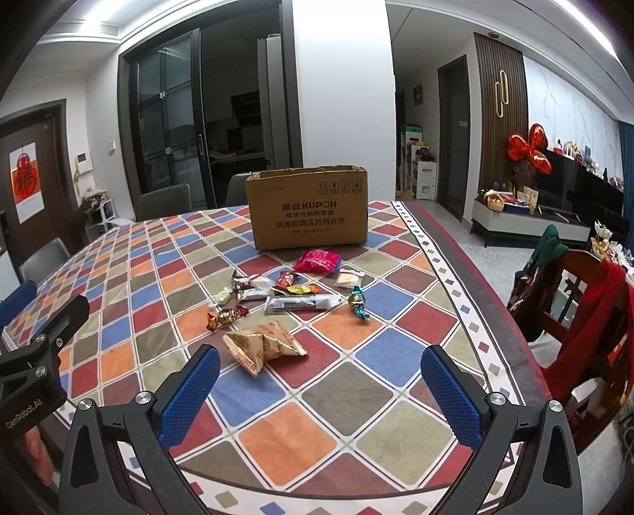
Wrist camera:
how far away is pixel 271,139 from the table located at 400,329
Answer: 172 cm
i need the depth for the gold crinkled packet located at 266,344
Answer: 24 cm
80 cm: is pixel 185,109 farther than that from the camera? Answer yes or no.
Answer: yes
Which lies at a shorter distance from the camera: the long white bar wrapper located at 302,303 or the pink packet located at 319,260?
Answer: the long white bar wrapper
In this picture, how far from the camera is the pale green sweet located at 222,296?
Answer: 36 cm
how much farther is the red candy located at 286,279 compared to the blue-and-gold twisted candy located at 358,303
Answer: 6 cm
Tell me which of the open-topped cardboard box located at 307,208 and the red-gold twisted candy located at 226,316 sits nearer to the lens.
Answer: the red-gold twisted candy
